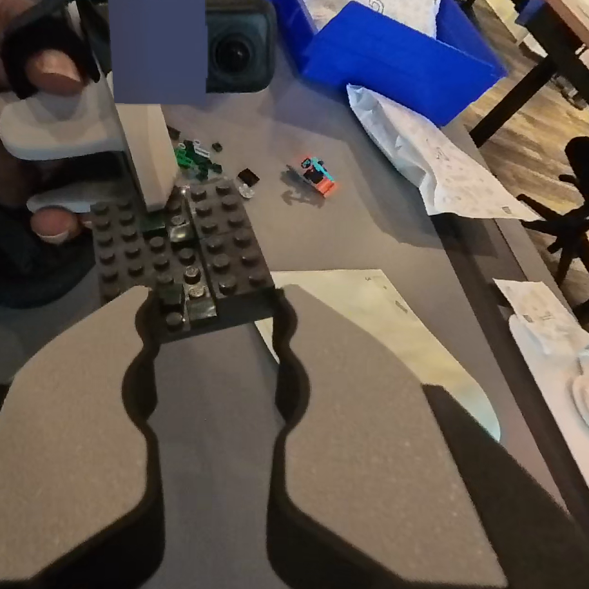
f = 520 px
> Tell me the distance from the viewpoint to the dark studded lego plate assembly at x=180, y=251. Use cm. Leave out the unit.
16.2
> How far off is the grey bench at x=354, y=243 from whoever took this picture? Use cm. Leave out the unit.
52.1
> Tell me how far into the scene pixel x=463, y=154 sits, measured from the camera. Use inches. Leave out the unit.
29.4
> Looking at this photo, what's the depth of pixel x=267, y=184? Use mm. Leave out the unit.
500
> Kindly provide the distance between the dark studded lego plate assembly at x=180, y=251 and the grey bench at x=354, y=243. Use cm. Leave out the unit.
37.2
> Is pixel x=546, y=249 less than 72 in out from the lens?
Nope.
